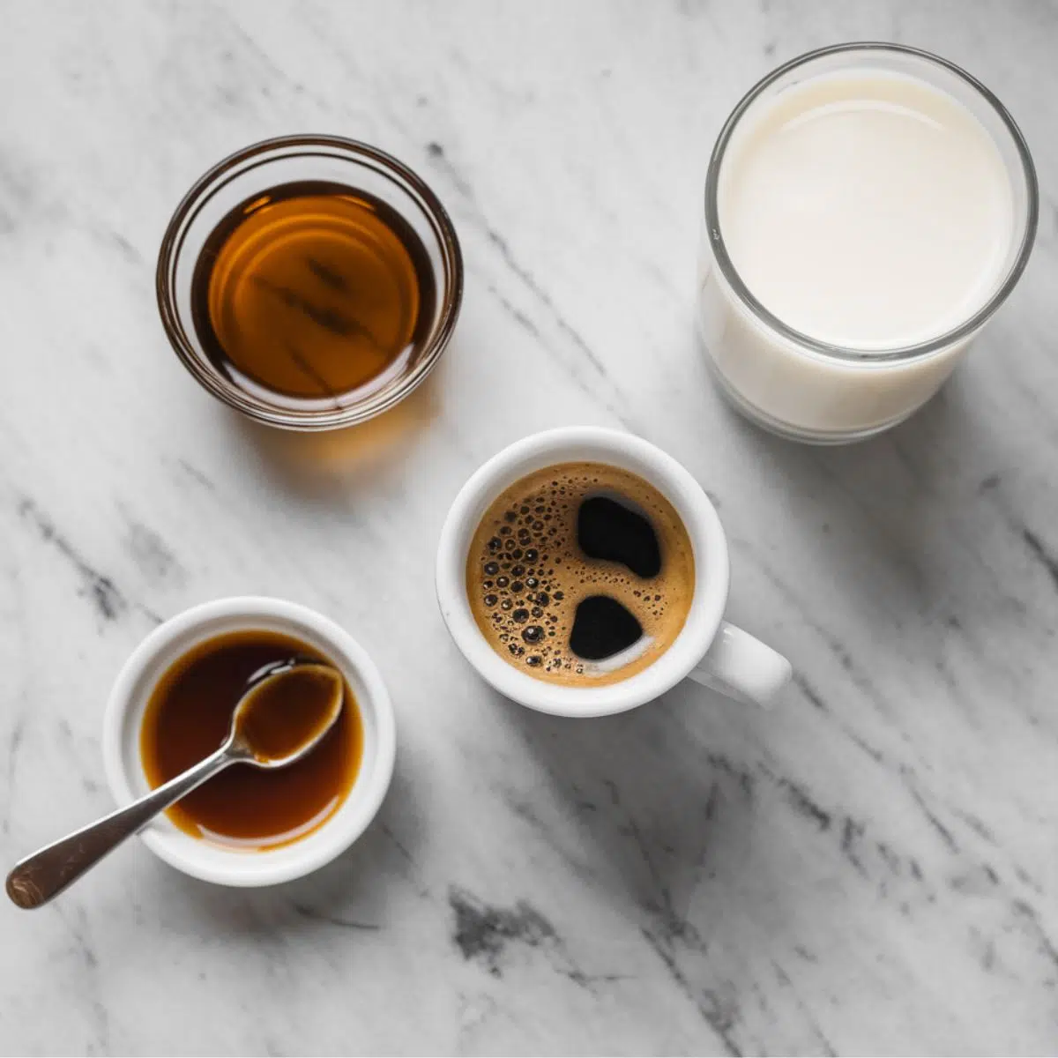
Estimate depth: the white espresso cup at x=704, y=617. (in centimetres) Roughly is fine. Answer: about 42 centimeters
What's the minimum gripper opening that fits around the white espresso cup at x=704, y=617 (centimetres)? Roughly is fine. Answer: about 6 centimeters
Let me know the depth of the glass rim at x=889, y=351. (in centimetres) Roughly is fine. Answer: about 40 centimeters
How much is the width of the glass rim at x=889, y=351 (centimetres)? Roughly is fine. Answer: about 7 centimeters
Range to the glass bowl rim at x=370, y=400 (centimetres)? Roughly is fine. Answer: about 46 centimeters
